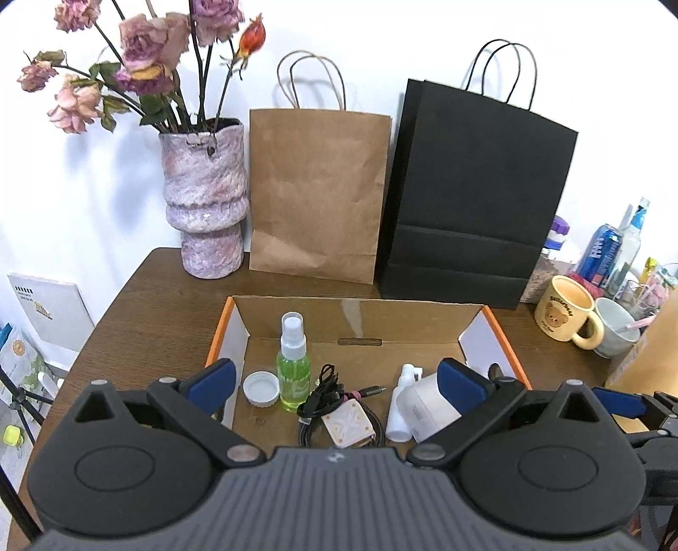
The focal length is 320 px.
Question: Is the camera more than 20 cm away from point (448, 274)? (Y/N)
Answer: Y

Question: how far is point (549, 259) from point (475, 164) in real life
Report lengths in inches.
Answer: 8.7

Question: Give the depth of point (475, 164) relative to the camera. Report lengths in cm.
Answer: 37.1

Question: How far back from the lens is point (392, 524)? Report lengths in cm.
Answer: 4.0

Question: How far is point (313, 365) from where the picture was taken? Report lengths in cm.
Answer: 37.6

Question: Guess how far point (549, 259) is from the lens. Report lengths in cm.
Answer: 44.5

